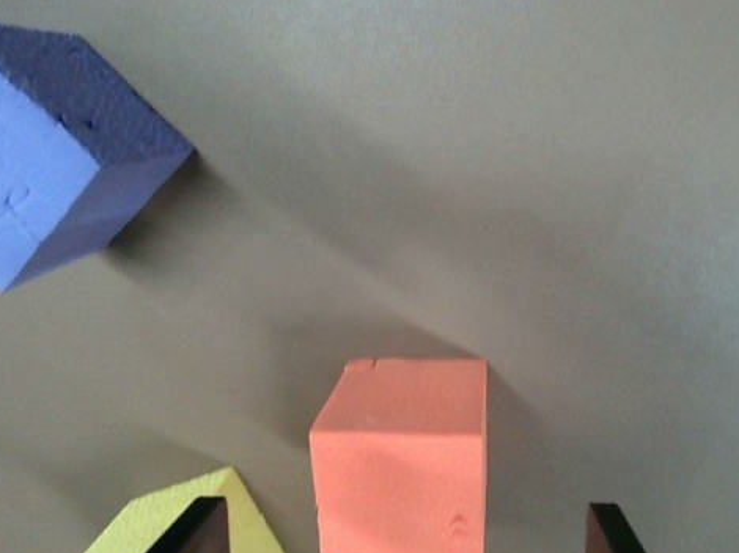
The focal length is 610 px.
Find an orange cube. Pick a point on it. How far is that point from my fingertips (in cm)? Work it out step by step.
Where the fingertips would meet: at (408, 533), depth ≈ 16.4 cm
Orange cube: at (400, 465), depth ≈ 20.9 cm
Ahead = object depth - fingertip depth = 20.9 - 16.4 = 4.5 cm
Right of the fingertips ≈ -0.6 cm
Down from the fingertips ≈ -0.7 cm
Total distance = √(ahead² + right² + down²) = √(4.5² + (-0.6)² + (-0.7)²) = 4.6 cm
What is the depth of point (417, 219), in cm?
24.2
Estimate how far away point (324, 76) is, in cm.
22.7
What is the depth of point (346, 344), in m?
0.262
